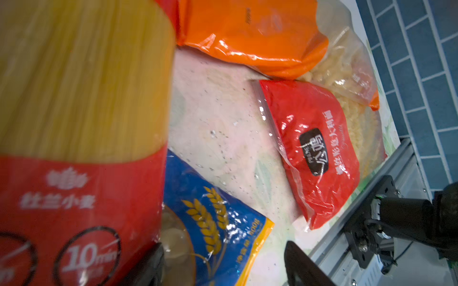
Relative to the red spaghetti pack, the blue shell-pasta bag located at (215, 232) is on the left in the image.
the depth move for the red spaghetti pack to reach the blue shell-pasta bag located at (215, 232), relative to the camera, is closer
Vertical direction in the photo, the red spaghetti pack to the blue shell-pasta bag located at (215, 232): down.
